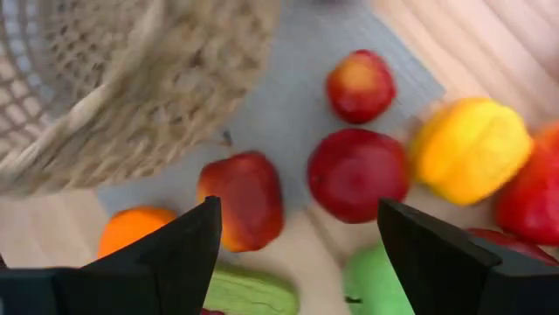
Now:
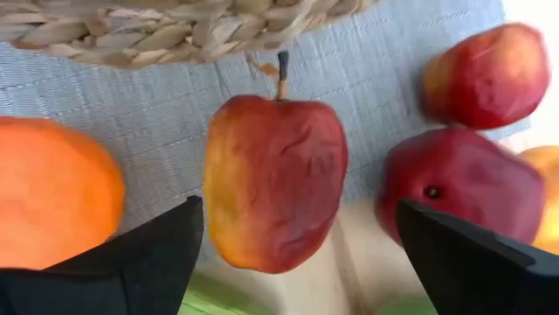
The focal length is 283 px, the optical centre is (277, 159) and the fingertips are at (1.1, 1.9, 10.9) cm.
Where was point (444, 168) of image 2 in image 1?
[322, 163]
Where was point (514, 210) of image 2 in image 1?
[365, 176]
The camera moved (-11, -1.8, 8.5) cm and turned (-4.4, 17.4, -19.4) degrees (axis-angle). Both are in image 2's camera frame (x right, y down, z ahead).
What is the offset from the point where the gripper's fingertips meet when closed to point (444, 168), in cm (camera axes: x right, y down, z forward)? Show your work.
Match in image 1: (322, 163)
Lens distortion: small
Without the rotation = (322, 163) rotated by (4.4, -17.4, 19.4) degrees = (237, 142)
Disparity in x = 237 - 444 = -207 px
Pixels from centre = 237 - 277 = -40 px
Depth = (focal length · move right - pixels from centre · move ahead) / disparity = (283 · (-11) - (-40) · 8.5) / (-207) = (-3113 - (-340)) / (-207) = -2773 / (-207) = 13.4 cm
Right of the camera = (x - centre x) · depth / focal length = (444 - 277) · 13.4 / 283 = 7.9 cm
Down from the camera = (y - centre y) · depth / focal length = (168 - 159) · 13.4 / 283 = 0.4 cm
From the fingertips = (right, down, depth) - fingertips = (7.9, 0.4, 13.4) - (1.1, 1.9, 10.9) = (6.8, -1.5, 2.5) cm
Between the fingers? no
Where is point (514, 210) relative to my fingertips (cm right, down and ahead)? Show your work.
Match in image 1: (365, 176)
Lens distortion: small
Without the rotation = (365, 176) rotated by (4.4, -17.4, 19.4) degrees = (271, 167)
Disparity in x = 271 - 514 = -243 px
Pixels from centre = 271 - 277 = -6 px
Depth = (focal length · move right - pixels from centre · move ahead) / disparity = (283 · (-11) - (-6) · 8.5) / (-243) = (-3113 - (-51)) / (-243) = -3062 / (-243) = 12.6 cm
Right of the camera ≈ 10.7 cm
Down from the camera ≈ 2.3 cm
From the fingertips = (right, down, depth) - fingertips = (10.7, 2.3, 12.6) - (1.1, 1.9, 10.9) = (9.6, 0.4, 1.7) cm
Between the fingers? no
